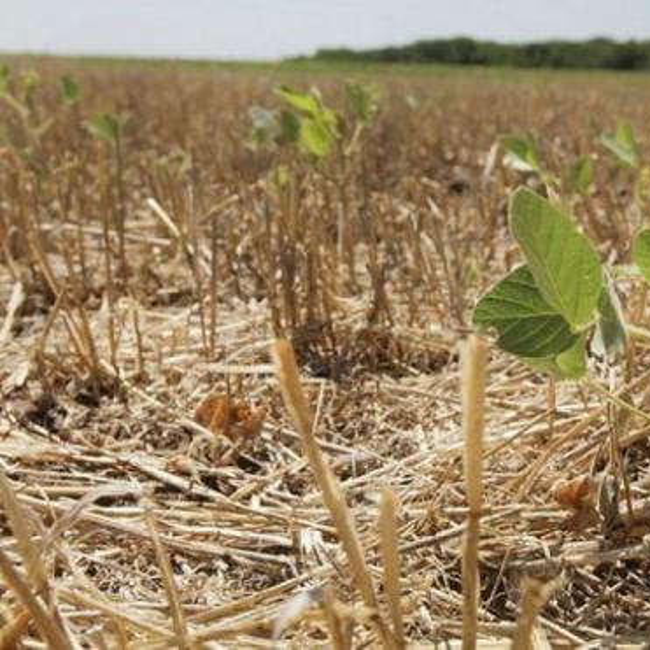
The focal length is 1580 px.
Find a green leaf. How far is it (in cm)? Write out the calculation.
Location: (558, 258)
Edge pixels: (521, 190), (591, 321)
Apparent span = √((591 - 521)² + (321 - 190)²) = 149 px
True span ≈ 5.6 cm
Distance from the camera = focal length · true span / apparent span = 1580 · 5.6 / 149 = 59.4 cm
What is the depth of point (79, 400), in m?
0.92
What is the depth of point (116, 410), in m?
0.89
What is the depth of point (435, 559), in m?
0.69
